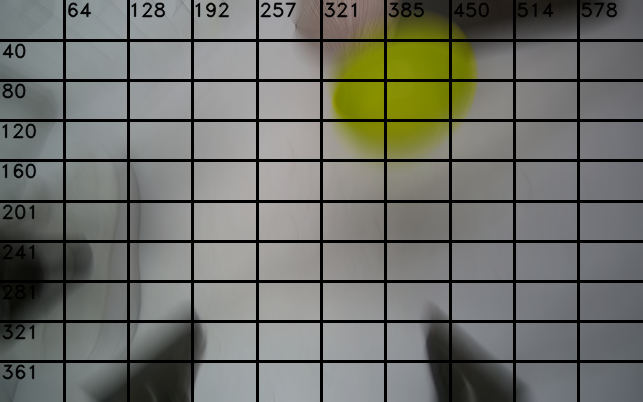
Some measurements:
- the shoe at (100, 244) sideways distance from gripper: Left by 270 millimeters.
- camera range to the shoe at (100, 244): 285 millimeters.
